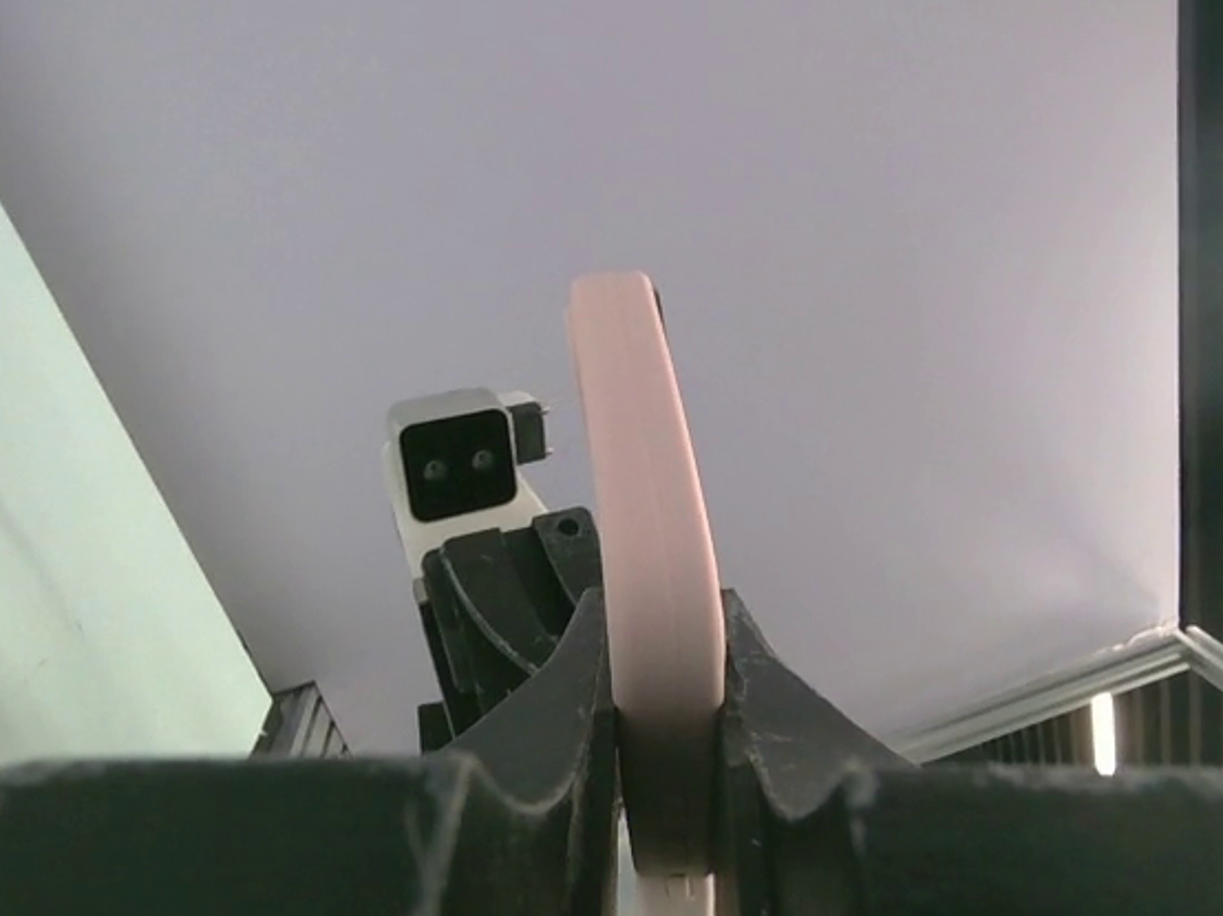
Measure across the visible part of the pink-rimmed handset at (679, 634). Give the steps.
Actual size ~ 1.2 cm
Opposite edges: (609, 643), (723, 629)
Size in the image = sqrt((723 - 609)**2 + (643 - 629)**2) = 115 px
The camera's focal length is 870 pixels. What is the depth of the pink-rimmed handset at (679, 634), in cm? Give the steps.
Depth = focal length * actual size / size in the image = 870 * 1.2 / 115 = 9.1 cm
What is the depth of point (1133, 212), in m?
0.81
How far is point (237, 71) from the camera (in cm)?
62.1
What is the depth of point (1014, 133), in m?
0.76
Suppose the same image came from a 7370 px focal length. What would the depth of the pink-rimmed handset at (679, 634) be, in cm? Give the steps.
Depth = focal length * actual size / size in the image = 7370 * 1.2 / 115 = 76.9 cm
